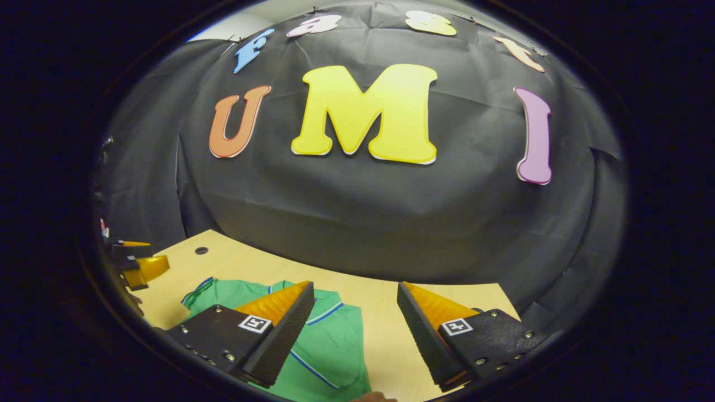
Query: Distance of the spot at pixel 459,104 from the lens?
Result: 0.313 m.
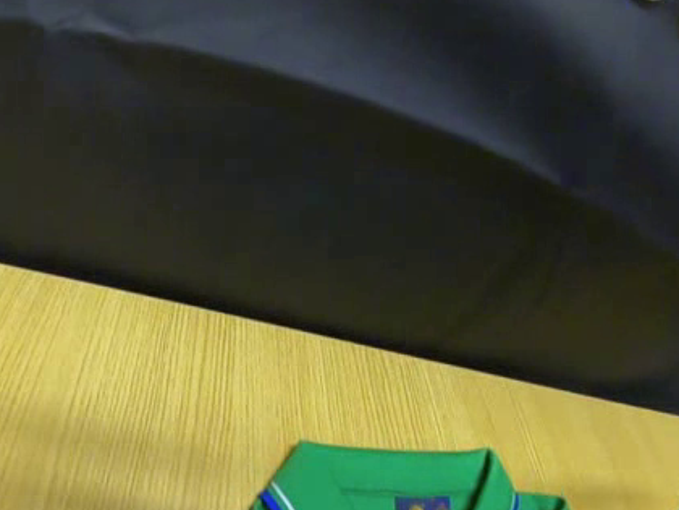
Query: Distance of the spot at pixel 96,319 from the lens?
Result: 0.273 m.
